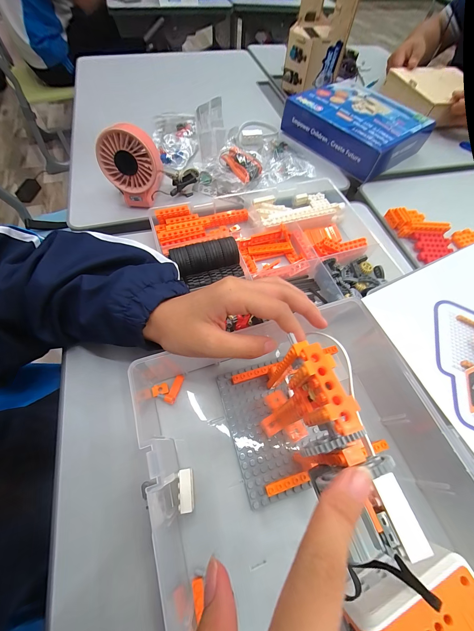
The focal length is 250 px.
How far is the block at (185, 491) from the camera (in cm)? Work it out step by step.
Edges: (185, 468), (186, 514)
Real size ≈ 4.1 cm
Size in the image = √((186 − 185)² + (514 − 468)²) = 46 px
Distance from the camera = focal length × real size ÷ size in the image = 250 × 4.1 ÷ 46 = 22.3 cm
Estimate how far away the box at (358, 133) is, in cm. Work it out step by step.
Edges: (289, 96), (411, 156)
Real size ≈ 26.9 cm
Size in the image = √((411 − 289)² + (156 − 96)²) = 136 px
Distance from the camera = focal length × real size ÷ size in the image = 250 × 26.9 ÷ 136 = 49.4 cm
